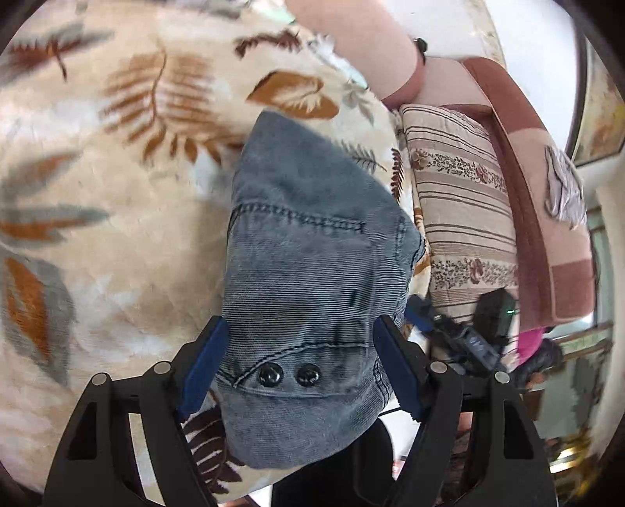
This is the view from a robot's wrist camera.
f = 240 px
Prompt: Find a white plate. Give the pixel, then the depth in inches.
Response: White plate not found.

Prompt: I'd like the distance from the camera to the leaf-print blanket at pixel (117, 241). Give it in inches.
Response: About 4.4 inches.

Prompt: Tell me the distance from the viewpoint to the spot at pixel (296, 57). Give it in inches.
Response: About 11.6 inches.

